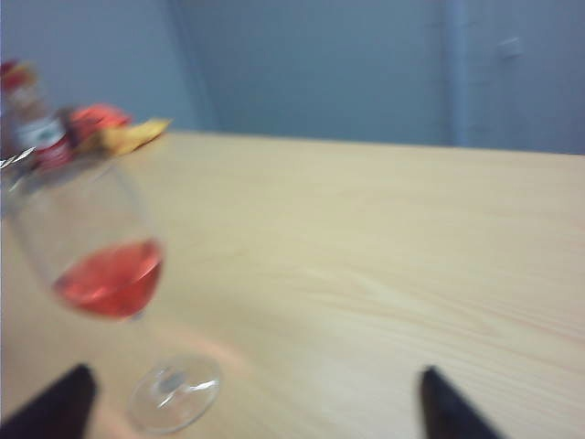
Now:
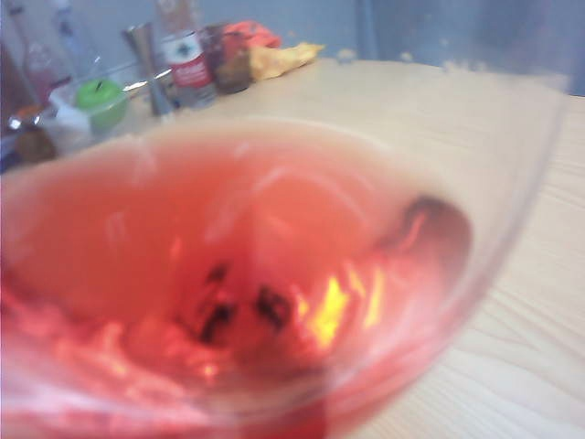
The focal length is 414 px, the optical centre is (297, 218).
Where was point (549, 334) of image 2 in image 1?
[297, 272]
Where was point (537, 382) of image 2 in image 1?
[289, 292]
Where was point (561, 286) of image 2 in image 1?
[305, 250]
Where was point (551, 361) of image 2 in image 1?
[296, 282]
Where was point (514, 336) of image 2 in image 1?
[281, 277]
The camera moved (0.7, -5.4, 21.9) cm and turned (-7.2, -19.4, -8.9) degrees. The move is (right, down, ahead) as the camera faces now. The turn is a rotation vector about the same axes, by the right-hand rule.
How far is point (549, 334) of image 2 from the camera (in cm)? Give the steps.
Match in image 1: (297, 272)
Lens distortion: small
Corrected for the turn = (297, 272) rotated by (7.2, 19.4, 8.9) degrees = (437, 232)
Parallax in x = 437 − 549 = -112 px
Pixels from centre = 437 − 297 = 140 px
Depth = (focal length × move right − pixels from centre × move ahead) ÷ parallax = (414 × 0.7 − 140 × 21.9) ÷ (-112) = (289.8 − 3066) ÷ (-112) = -2776.2 ÷ (-112) = 24.8 cm
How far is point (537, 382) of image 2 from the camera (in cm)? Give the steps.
Match in image 1: (289, 292)
Lens distortion: small
Corrected for the turn = (289, 292) rotated by (7.2, 19.4, 8.9) degrees = (425, 250)
Parallax in y = 250 − 382 = -132 px
Pixels from centre = 250 − 218 = 32 px
Depth = (focal length × move down − pixels from centre × move ahead) ÷ parallax = (414 × (-5.4) − 32 × 21.9) ÷ (-132) = (-2235.6 − 700.8) ÷ (-132) = -2936.4 ÷ (-132) = 22.2 cm
